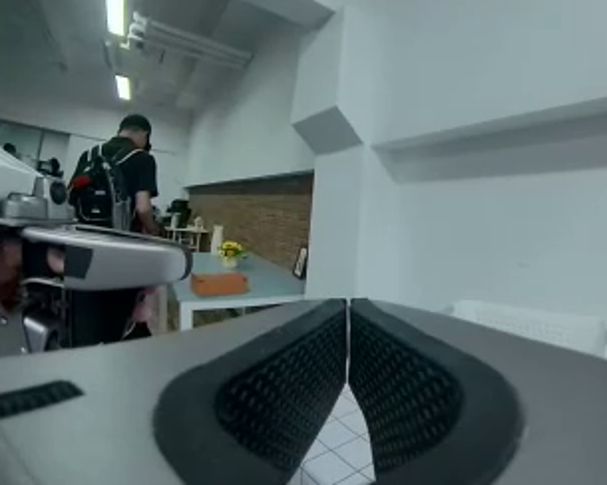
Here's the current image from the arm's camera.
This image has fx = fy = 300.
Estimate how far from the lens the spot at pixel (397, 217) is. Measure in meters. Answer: 1.357 meters.
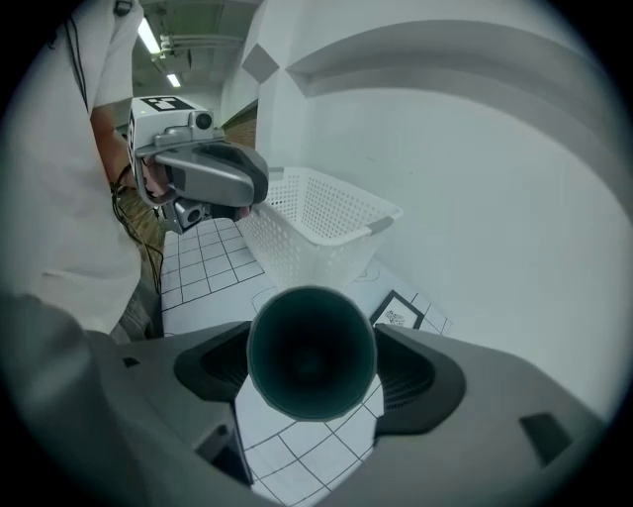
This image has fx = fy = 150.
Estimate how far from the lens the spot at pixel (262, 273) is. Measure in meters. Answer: 0.384 meters.
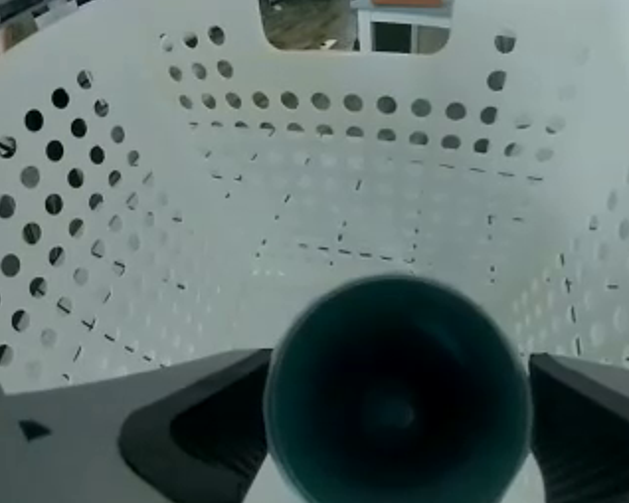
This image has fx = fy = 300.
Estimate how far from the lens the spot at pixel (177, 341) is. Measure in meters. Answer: 0.219 meters.
